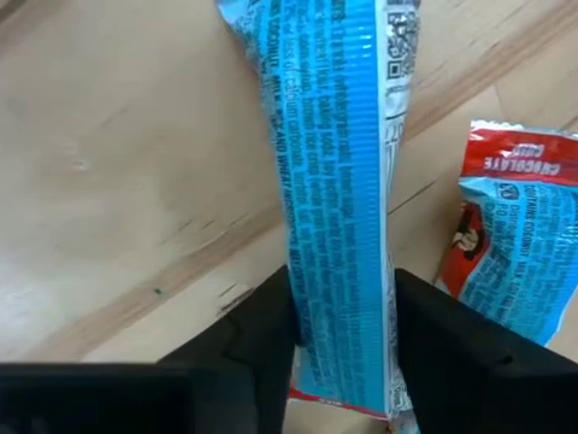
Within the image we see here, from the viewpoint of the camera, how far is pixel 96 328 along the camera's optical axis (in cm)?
10.2

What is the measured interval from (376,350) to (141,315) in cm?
6.1

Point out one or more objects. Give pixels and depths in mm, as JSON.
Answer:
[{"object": "bright blue granola bar", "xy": [335, 181], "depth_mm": 69}, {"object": "red-and-blue bar", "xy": [528, 242], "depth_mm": 80}]

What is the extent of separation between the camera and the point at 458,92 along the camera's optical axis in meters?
0.091

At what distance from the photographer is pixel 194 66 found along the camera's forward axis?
0.079 m

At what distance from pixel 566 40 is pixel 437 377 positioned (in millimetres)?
85

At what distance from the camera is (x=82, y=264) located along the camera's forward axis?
0.309 feet

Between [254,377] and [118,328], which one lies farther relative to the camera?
[118,328]

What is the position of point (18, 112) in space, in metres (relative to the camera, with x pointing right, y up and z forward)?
(-0.052, 0.020, 0.077)

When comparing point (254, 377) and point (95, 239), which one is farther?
point (95, 239)

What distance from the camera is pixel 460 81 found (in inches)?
3.53

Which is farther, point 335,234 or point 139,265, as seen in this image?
point 139,265

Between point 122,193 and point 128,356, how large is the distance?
0.159 ft

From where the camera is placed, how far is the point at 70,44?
74mm

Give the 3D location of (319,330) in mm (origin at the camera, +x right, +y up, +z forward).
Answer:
(7, -25, 84)

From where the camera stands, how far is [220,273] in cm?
10.2

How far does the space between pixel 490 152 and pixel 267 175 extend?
0.174ft

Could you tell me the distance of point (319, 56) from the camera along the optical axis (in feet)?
0.203
